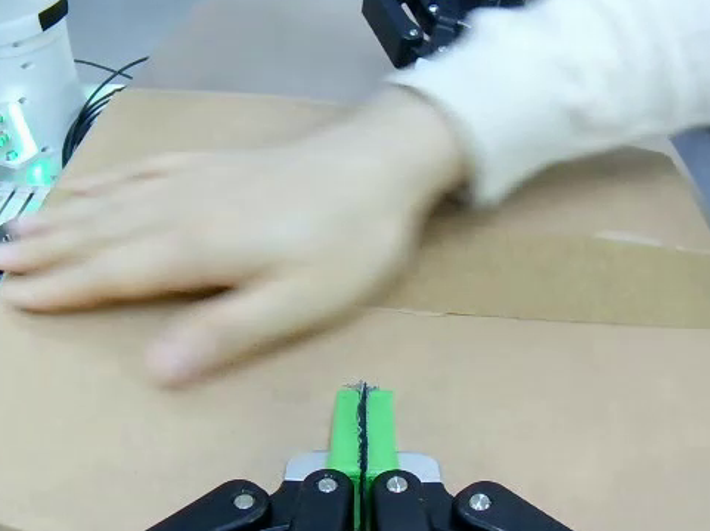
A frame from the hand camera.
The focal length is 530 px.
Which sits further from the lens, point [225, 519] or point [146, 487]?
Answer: point [146, 487]
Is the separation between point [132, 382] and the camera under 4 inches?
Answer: No.
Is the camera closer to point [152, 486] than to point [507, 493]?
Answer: No.
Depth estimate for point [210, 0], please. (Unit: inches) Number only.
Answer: 25.3
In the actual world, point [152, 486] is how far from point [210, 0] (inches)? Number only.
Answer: 26.5
